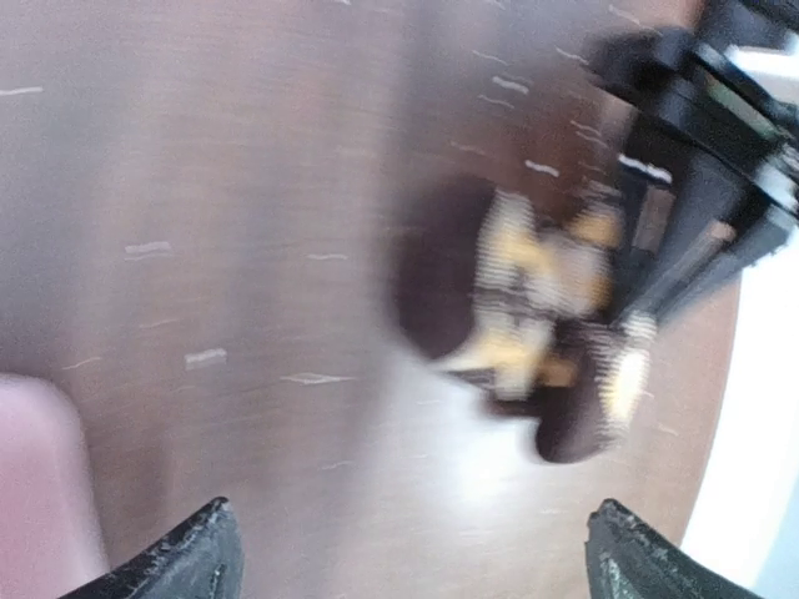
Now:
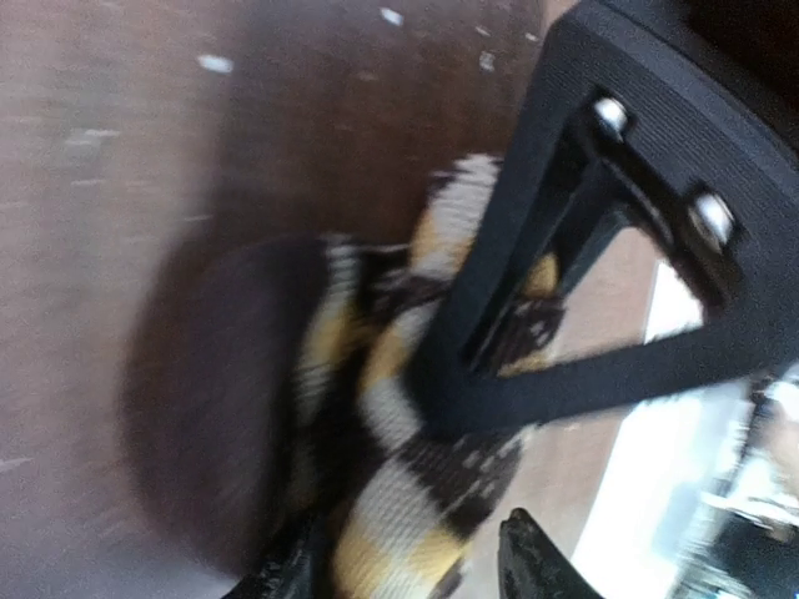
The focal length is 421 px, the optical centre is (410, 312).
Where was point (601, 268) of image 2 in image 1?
[678, 317]
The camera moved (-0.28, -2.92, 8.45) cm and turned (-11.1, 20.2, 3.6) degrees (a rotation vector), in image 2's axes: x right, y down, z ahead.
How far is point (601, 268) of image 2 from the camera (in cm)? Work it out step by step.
Match in image 1: (678, 317)
Lens distortion: too large to triangulate
Depth ≈ 14.3 cm
